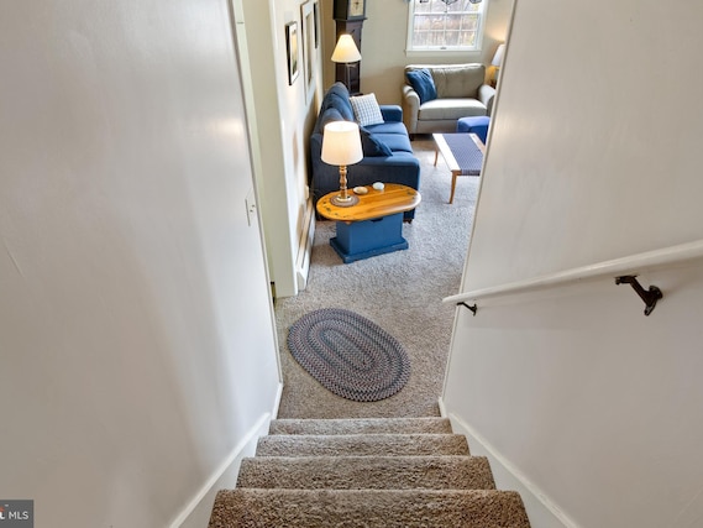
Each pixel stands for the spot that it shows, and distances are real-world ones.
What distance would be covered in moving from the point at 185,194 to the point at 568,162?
919mm

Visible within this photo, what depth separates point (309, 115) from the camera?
4613 millimetres

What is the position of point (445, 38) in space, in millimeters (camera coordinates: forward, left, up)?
(6521, -1434, 3438)

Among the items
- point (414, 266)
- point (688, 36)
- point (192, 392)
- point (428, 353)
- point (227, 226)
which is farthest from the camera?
point (414, 266)

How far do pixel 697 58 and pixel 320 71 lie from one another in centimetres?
601

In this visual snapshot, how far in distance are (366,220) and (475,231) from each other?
1.90 metres

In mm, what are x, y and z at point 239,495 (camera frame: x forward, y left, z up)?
(1303, 347, -713)

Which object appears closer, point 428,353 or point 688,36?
point 688,36

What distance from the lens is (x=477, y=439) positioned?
1719mm

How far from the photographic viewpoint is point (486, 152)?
160 centimetres

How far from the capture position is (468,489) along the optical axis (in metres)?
1.50

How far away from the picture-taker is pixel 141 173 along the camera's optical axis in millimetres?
838

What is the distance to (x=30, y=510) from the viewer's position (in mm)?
580

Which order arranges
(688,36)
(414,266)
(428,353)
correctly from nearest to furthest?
(688,36), (428,353), (414,266)

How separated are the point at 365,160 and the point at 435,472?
307 centimetres

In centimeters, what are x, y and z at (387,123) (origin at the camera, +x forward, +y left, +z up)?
(559, -47, 185)

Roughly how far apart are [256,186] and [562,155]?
4.03 ft

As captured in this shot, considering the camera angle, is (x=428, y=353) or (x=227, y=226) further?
(x=428, y=353)

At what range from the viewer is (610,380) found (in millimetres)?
891

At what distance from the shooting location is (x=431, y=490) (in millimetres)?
1441

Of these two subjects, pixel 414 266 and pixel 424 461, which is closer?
pixel 424 461

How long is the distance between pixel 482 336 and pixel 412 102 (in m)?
5.05

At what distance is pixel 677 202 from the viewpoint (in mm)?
689
